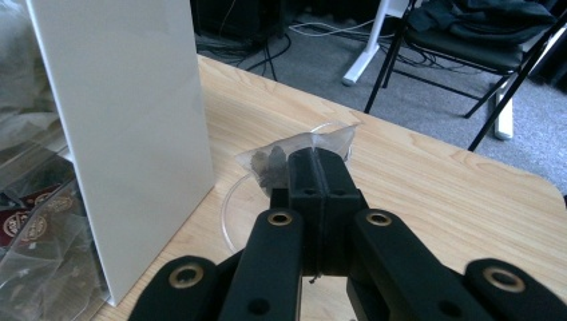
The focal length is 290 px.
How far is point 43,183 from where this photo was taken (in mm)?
152

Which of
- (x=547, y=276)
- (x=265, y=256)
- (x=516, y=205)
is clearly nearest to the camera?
(x=265, y=256)

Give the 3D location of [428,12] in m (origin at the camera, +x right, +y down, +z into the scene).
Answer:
(0.478, -0.485, 0.940)

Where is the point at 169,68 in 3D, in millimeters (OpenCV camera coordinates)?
(-65, -53, 166)

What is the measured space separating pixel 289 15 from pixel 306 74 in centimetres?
51.8

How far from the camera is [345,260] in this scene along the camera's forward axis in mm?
83

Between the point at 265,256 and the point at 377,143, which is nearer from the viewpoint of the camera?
the point at 265,256

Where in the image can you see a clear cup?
(229, 209)

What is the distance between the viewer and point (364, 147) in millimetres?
337

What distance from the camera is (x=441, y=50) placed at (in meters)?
0.947

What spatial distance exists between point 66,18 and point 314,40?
1846 millimetres

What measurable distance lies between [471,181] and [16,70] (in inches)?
14.76

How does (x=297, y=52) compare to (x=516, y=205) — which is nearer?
(x=516, y=205)

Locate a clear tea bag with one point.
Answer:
(277,161)

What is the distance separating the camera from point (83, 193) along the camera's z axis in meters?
0.143

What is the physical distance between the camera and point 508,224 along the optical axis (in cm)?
28.2

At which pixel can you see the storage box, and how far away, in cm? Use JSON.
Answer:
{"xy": [126, 134], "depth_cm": 15.4}

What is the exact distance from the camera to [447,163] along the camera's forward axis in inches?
13.02

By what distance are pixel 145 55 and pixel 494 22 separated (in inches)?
44.24

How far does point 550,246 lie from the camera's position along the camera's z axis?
0.269 metres
